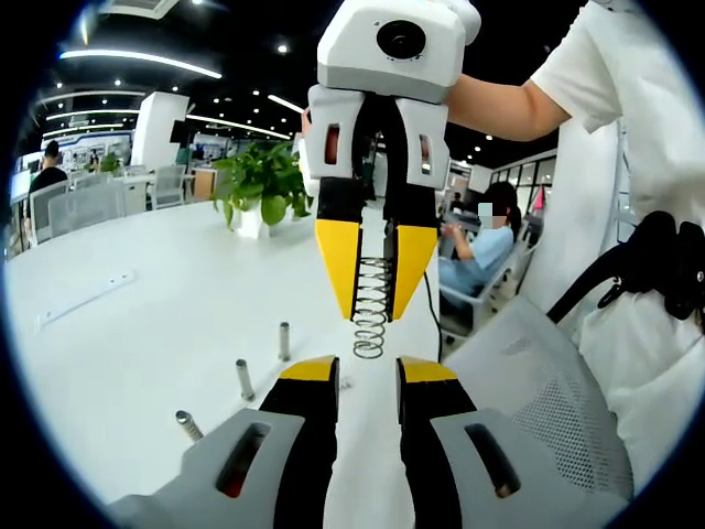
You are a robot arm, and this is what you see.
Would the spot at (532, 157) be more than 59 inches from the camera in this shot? Yes.
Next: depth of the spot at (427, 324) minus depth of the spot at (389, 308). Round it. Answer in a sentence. Along the optical axis, the spot at (427, 324) is offset behind the spot at (389, 308) by 12 inches.
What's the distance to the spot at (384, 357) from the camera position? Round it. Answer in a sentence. The depth of the spot at (384, 357) is 12 inches.
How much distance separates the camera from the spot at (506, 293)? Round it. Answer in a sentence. From where the picture was taken, the spot at (506, 293) is about 118 inches away.
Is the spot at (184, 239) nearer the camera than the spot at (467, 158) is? Yes.
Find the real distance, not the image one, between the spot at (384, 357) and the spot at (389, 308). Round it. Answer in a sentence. A straight line from the spot at (384, 357) to the spot at (389, 308) would be 10 inches long.
